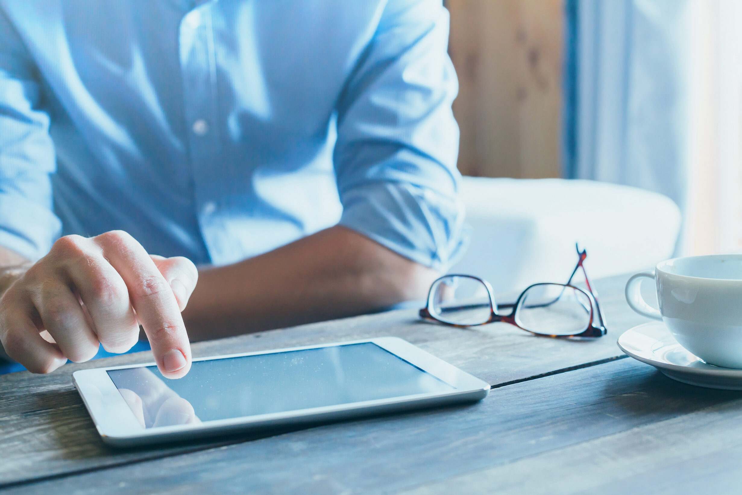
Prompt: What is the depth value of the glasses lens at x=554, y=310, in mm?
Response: 646 millimeters

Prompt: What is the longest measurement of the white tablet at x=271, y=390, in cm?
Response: 20.2 centimeters

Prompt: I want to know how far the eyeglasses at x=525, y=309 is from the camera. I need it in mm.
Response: 641 millimeters

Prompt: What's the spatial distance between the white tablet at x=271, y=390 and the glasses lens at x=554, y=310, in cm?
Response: 25.3 centimeters

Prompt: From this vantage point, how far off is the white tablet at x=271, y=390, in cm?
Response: 46.8 centimeters

